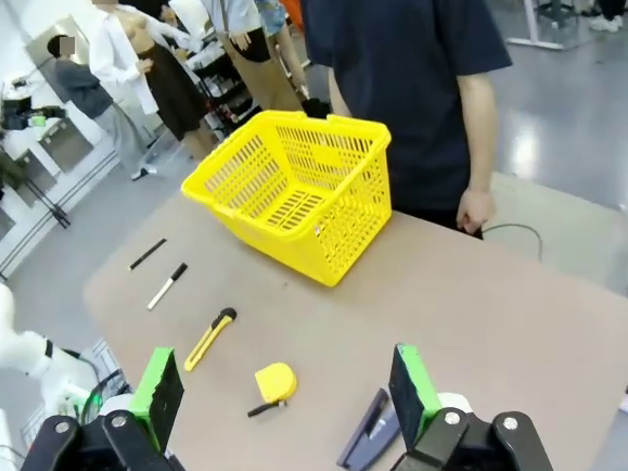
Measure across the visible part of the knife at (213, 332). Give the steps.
Actual size ≈ 14.5 cm
Edges: (185, 367), (233, 308)
Size in pixels = √((233 - 185)² + (367 - 308)²) = 76 px
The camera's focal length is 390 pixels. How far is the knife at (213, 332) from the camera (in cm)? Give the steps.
Distance = focal length · actual size / size in pixels = 390 · 14.5 / 76 = 74.4 cm
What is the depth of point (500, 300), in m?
0.521
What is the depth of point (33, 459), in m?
0.071
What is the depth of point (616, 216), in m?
1.364
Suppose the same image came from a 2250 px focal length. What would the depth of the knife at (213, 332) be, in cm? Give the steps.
Distance = focal length · actual size / size in pixels = 2250 · 14.5 / 76 = 429.3 cm
